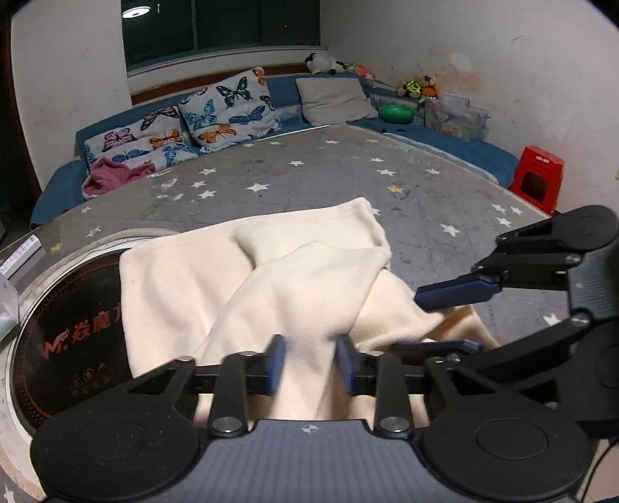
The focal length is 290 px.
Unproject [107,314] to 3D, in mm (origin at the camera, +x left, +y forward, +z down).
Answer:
(188, 215, 39)

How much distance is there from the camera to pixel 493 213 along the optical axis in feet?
1.087

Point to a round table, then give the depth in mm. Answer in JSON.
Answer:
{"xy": [328, 182], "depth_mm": 379}

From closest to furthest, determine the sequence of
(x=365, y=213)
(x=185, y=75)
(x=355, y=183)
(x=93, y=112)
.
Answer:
(x=365, y=213), (x=355, y=183), (x=93, y=112), (x=185, y=75)

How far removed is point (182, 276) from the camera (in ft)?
0.791

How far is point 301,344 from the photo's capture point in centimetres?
15.5

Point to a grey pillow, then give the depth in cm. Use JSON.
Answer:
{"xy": [336, 98], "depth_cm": 187.0}

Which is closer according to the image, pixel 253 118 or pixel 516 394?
pixel 516 394

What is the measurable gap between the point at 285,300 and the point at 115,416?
12.4 cm

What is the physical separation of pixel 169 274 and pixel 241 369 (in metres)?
0.188

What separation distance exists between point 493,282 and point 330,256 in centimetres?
11.4

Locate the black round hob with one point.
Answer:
(65, 329)

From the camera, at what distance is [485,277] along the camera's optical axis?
0.455ft

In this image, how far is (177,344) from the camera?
7.42 inches

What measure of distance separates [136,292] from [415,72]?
8.201 ft

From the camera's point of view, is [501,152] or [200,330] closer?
[200,330]

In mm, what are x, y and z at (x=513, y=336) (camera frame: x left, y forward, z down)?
(-166, 191, 53)

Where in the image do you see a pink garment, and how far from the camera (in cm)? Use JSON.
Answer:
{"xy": [111, 178], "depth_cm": 104.5}

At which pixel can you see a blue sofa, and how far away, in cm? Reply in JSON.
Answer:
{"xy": [286, 93], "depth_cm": 177.0}

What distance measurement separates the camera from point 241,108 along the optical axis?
155.4 cm

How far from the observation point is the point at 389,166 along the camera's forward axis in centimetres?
43.1

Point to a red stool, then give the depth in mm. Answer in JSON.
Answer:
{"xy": [537, 178], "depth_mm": 1236}

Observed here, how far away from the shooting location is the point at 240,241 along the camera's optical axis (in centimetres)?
26.5
